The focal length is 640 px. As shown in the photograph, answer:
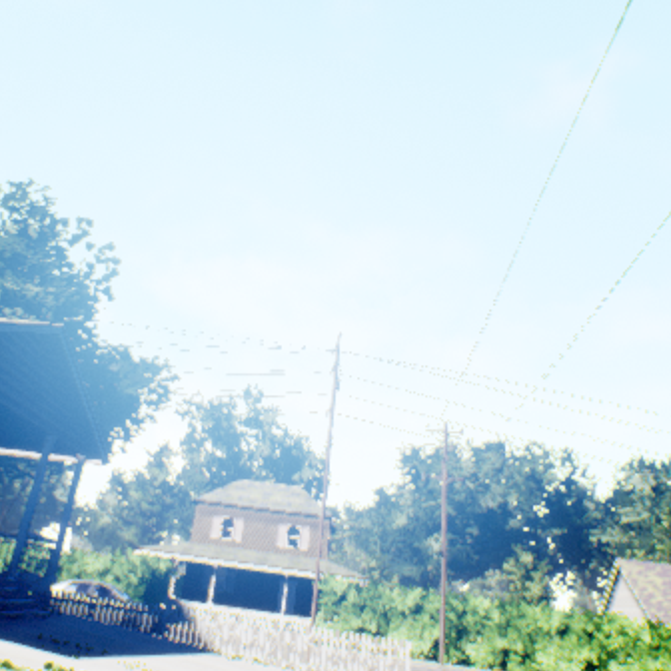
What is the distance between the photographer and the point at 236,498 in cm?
5007

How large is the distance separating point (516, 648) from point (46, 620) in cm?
2696

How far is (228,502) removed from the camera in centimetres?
4944

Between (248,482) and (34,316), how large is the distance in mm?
23229

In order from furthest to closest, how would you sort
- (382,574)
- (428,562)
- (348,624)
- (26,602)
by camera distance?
(428,562) → (382,574) → (348,624) → (26,602)

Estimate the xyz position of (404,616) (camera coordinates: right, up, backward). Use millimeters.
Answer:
(3370, -14702, -35738)

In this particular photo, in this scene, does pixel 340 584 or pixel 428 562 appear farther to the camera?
pixel 428 562

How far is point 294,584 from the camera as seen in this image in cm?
4772

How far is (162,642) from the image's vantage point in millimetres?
16388

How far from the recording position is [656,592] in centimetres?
4812

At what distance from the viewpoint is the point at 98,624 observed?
16.8 metres

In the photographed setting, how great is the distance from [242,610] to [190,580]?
5.20m

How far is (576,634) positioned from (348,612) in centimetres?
1205

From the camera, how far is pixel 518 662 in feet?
115

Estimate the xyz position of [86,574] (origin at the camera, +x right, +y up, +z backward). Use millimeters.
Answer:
(-14407, -13499, -36552)

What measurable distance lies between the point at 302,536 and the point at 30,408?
119ft

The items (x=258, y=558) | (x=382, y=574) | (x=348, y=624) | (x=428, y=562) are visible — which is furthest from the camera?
(x=428, y=562)

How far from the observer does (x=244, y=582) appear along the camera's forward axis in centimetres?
4756

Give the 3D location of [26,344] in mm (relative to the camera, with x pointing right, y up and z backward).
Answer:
(-7480, -191, -14796)

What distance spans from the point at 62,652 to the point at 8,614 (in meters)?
2.70

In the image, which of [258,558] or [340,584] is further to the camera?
[258,558]

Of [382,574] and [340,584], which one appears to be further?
[382,574]

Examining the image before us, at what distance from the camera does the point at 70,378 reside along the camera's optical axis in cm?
1681
